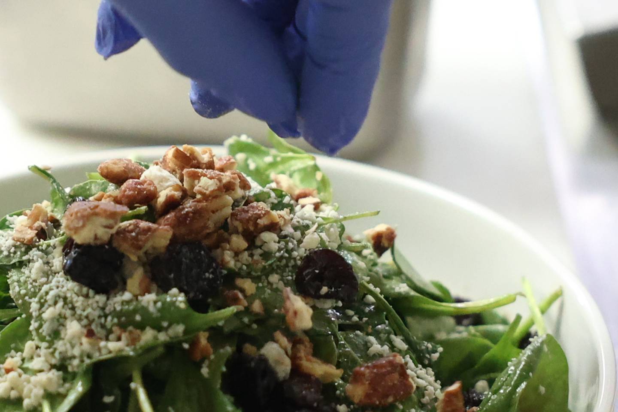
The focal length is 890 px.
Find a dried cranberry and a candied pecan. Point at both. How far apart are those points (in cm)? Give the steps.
Dried cranberry: pixel (188, 272), depth ~ 22.1 cm
Candied pecan: pixel (197, 218), depth ~ 22.9 cm
Difference in the image plane ~ 1.3 cm
Depth difference = 22.9 - 22.1 = 0.8 cm
Total distance = sqrt(difference in the image plane**2 + depth difference**2) = sqrt(1.3**2 + 0.8**2) = 1.5 cm
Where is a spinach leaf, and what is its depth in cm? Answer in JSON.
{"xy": [279, 164], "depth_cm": 31.8}
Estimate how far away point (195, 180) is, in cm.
23.8
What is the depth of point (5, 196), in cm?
30.3
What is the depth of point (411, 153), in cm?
43.3
